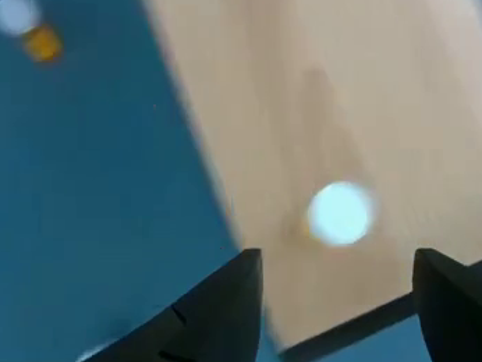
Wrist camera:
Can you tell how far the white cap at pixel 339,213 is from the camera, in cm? 19.5 centimeters.
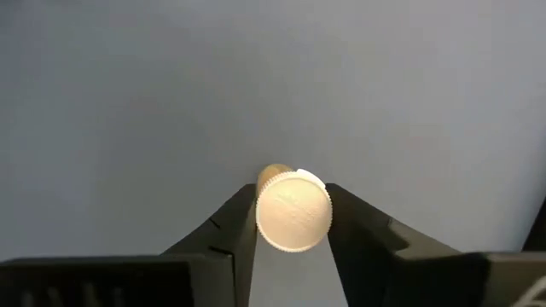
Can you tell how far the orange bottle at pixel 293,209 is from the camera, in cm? 8.9 centimeters.
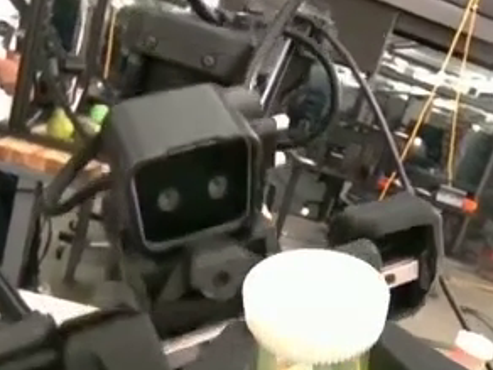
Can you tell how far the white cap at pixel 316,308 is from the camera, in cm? 9.6 centimeters.
